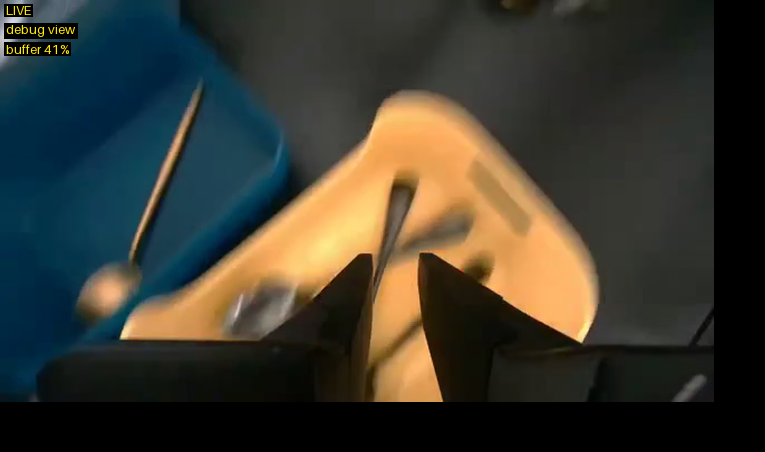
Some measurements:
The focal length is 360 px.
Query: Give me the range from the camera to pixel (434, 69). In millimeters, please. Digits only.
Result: 260
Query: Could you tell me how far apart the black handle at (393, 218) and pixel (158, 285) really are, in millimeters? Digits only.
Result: 142
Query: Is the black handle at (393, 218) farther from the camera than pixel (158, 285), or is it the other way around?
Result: black handle at (393, 218)
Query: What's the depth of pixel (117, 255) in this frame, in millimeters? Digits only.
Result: 246
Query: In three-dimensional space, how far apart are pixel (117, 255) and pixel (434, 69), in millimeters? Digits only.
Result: 258
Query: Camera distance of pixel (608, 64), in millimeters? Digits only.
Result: 260
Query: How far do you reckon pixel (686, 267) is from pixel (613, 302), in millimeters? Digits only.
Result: 57
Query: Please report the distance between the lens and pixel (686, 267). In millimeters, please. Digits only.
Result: 246
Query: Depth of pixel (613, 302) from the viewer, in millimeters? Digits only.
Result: 244
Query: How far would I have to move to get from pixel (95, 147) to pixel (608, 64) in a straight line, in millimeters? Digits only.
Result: 373
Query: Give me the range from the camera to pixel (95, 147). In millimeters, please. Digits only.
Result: 252
